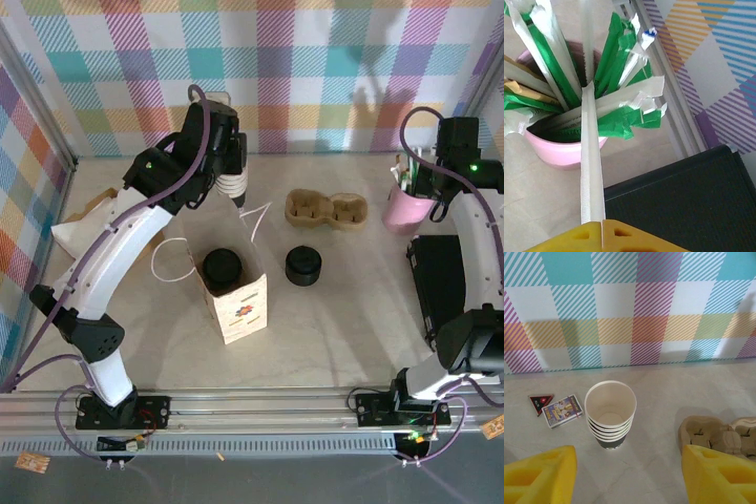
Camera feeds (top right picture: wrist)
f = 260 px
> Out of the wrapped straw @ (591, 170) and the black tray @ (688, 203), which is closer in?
the wrapped straw
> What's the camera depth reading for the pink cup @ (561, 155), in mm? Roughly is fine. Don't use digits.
two hundred fifty-seven millimetres
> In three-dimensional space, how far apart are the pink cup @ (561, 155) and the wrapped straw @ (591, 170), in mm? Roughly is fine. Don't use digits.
one hundred forty-one millimetres
